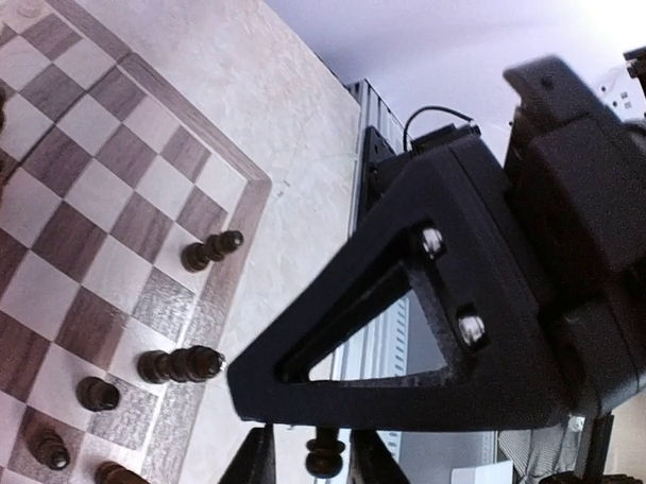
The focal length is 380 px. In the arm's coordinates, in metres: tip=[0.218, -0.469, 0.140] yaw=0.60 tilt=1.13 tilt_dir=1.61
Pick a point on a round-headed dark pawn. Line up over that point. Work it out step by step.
Round-headed dark pawn: at (323, 461)
Going straight down, the gripper lands at: (312, 440)
Offset right in the picture ≈ -0.001 m
Offset up in the picture ≈ -0.005 m
Picture right, in the arm's axes = (cos(yaw), sin(yaw)) = (cos(0.60), sin(0.60)) = (0.825, 0.565)
Picture up, in the arm's axes = (-sin(yaw), cos(yaw)) = (-0.565, 0.825)
Move = offset right * picture right + offset up * picture up = -0.001 * (0.825, 0.565) + (-0.005) * (-0.565, 0.825) = (0.002, -0.005) m
Goal = tip + move = (0.218, -0.469) + (0.002, -0.005) = (0.220, -0.474) m
Distance to move = sqrt(0.002^2 + (-0.005)^2) = 0.005 m
Lined up before moving (within 0.02 m)? 0.005 < 0.02, so yes
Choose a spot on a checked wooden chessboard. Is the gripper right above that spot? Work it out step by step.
Checked wooden chessboard: at (122, 175)
Going straight down, the gripper lands at: (312, 440)
Offset right in the picture ≈ -0.034 m
Offset up in the picture ≈ 0.124 m
Picture right, in the arm's axes = (cos(yaw), sin(yaw)) = (cos(0.60), sin(0.60)) = (0.825, 0.565)
Picture up, in the arm's axes = (-sin(yaw), cos(yaw)) = (-0.565, 0.825)
Move = offset right * picture right + offset up * picture up = -0.034 * (0.825, 0.565) + 0.124 * (-0.565, 0.825) = (-0.098, 0.083) m
Goal = tip + move = (0.218, -0.469) + (-0.098, 0.083) = (0.120, -0.386) m
Distance to move = sqrt((-0.098)^2 + 0.083^2) = 0.128 m
Lined up (within 0.02 m)? 0.128 >= 0.02, so no
